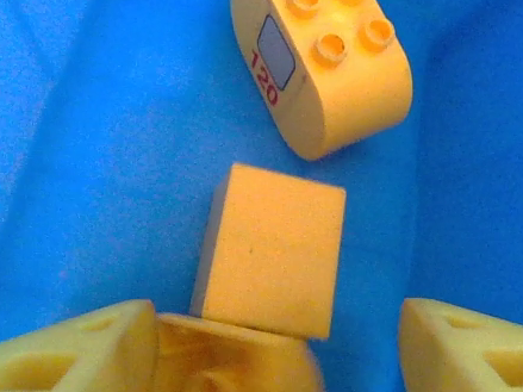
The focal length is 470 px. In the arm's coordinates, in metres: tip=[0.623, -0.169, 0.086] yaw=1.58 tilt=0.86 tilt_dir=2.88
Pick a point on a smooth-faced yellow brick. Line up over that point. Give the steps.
Smooth-faced yellow brick: pixel (268, 247)
Spot straight below the gripper: (268, 325)
Error right in the picture: about 0.003 m
Error up in the picture: about 0.018 m
Picture right, in the arm's axes = (cos(yaw), sin(yaw)) = (cos(1.58), sin(1.58)) = (-0.009, 1.000)
Picture up, in the arm's axes = (-sin(yaw), cos(yaw)) = (-1.000, -0.009)
Move = error right * picture right + error up * picture up = 0.003 * (-0.009, 1.000) + 0.018 * (-1.000, -0.009) = (-0.018, 0.003) m
Goal = tip + move = (0.623, -0.169) + (-0.018, 0.003) = (0.605, -0.166) m
Distance to move = sqrt((-0.018)^2 + 0.003^2) = 0.018 m
Lined up to begin with (within 0.02 m)? 0.018 < 0.02, so yes
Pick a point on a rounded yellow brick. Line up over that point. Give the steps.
Rounded yellow brick: pixel (322, 51)
Spot straight below the gripper: (268, 325)
Error right in the picture: about 0.016 m
Error up in the picture: about 0.069 m
Picture right, in the arm's axes = (cos(yaw), sin(yaw)) = (cos(1.58), sin(1.58)) = (-0.009, 1.000)
Picture up, in the arm's axes = (-sin(yaw), cos(yaw)) = (-1.000, -0.009)
Move = error right * picture right + error up * picture up = 0.016 * (-0.009, 1.000) + 0.069 * (-1.000, -0.009) = (-0.069, 0.015) m
Goal = tip + move = (0.623, -0.169) + (-0.069, 0.015) = (0.554, -0.154) m
Distance to move = sqrt((-0.069)^2 + 0.015^2) = 0.071 m
Lined up to begin with (within 0.02 m)? 0.071 >= 0.02, so no
